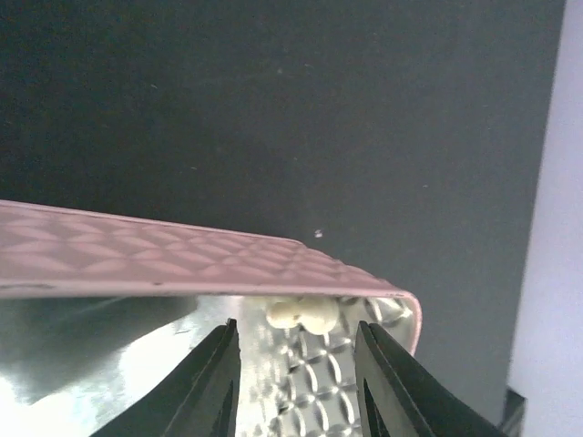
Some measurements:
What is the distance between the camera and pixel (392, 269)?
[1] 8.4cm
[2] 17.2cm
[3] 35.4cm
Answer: 2
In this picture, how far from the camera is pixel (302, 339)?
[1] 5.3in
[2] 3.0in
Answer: 1
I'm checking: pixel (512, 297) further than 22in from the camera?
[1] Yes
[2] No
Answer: 2
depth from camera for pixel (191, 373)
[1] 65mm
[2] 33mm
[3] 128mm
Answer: 1
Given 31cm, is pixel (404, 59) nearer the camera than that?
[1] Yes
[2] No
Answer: 1
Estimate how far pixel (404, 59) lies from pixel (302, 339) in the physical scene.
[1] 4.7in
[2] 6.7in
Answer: 1
